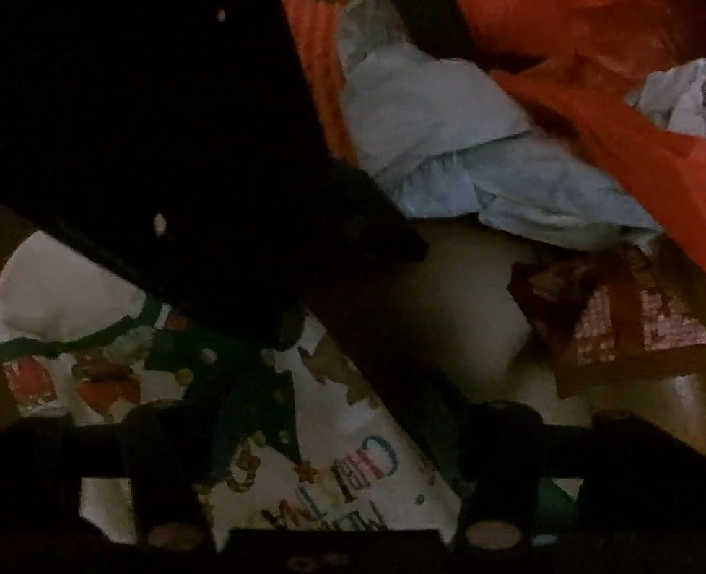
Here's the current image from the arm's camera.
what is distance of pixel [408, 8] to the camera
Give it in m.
0.138 metres
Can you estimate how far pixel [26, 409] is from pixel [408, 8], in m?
0.163 metres
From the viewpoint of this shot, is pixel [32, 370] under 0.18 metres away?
yep
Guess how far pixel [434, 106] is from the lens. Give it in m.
0.139 metres
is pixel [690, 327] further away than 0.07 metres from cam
yep
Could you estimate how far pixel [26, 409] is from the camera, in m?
0.136 metres
